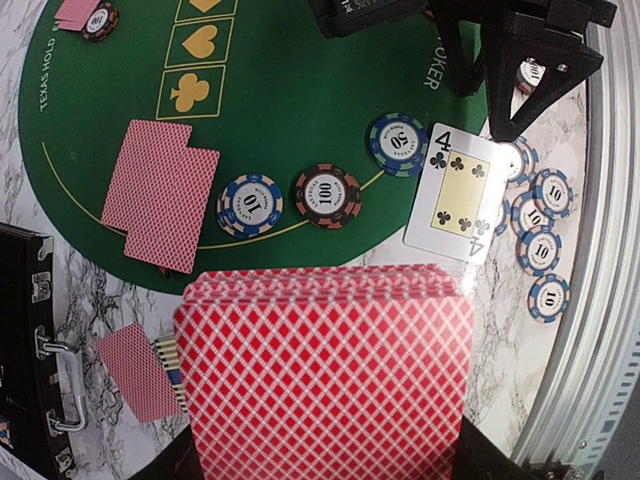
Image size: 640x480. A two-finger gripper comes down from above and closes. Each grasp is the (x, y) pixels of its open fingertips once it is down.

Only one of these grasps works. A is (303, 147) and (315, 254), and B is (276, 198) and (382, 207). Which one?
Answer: A

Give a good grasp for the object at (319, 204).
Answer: [[327, 244], [328, 153]]

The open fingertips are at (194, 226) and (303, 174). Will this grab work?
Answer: No

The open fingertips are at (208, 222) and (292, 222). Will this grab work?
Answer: No

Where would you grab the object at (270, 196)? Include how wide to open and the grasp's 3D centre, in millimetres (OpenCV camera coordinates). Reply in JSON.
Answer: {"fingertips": [[244, 253], [255, 160]], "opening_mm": 65, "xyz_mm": [-53, -28, 229]}

